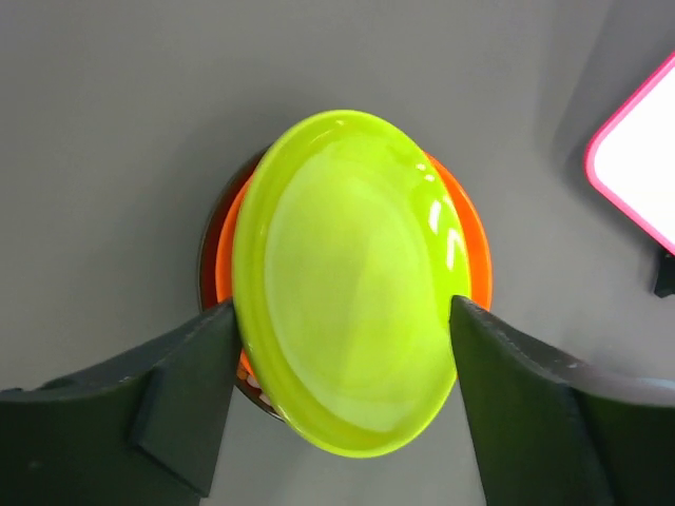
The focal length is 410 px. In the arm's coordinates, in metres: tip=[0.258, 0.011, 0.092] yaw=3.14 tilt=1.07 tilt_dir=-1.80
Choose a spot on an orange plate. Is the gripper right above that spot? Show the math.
Orange plate: pixel (475, 234)
Spot straight below the gripper: (317, 308)
Error right in the image ≈ 0.095 m
Error up in the image ≈ 0.042 m
Image right, in the arm's axes = (cos(yaw), sin(yaw)) = (cos(3.14), sin(3.14)) = (-1.000, 0.002)
Image up, in the arm's axes = (-sin(yaw), cos(yaw)) = (-0.002, -1.000)
Move = error right · image right + error up · image up = 0.095 · (-1.000, 0.002) + 0.042 · (-0.002, -1.000) = (-0.095, -0.042) m
New position = tip + move = (0.258, 0.011) + (-0.095, -0.042) = (0.163, -0.031) m
Length of the move = √((-0.095)² + (-0.042)²) = 0.104 m
Lined up (within 0.02 m)? 0.104 ≥ 0.02, so no
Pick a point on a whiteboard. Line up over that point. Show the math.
Whiteboard: pixel (631, 152)
Spot straight below the gripper: (317, 308)
Error right in the image ≈ 0.205 m
Error up in the image ≈ 0.099 m
Image right, in the arm's axes = (cos(yaw), sin(yaw)) = (cos(3.14), sin(3.14)) = (-1.000, 0.002)
Image up, in the arm's axes = (-sin(yaw), cos(yaw)) = (-0.002, -1.000)
Move = error right · image right + error up · image up = 0.205 · (-1.000, 0.002) + 0.099 · (-0.002, -1.000) = (-0.205, -0.099) m
New position = tip + move = (0.258, 0.011) + (-0.205, -0.099) = (0.053, -0.088) m
Length of the move = √((-0.205)² + (-0.099)²) = 0.228 m
Lined up before moving (within 0.02 m)? 0.228 ≥ 0.02, so no
